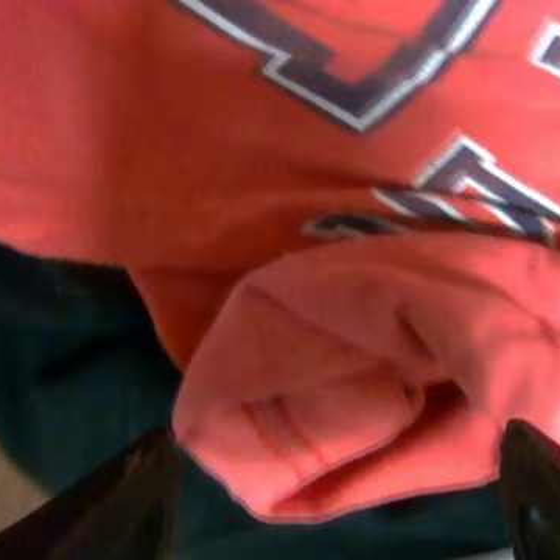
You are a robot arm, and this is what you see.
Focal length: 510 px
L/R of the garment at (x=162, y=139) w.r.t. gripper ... Left.
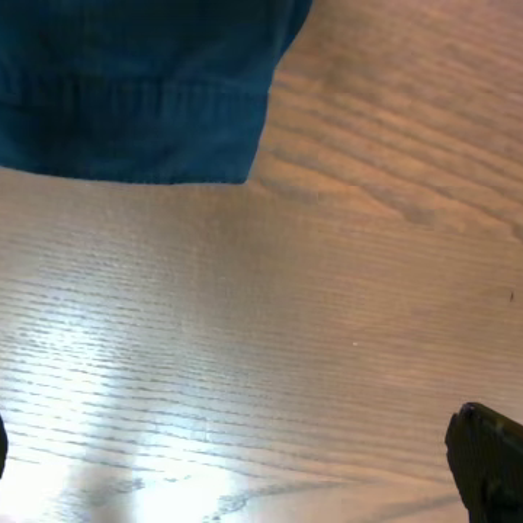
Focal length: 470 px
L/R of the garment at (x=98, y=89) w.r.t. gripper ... Left.
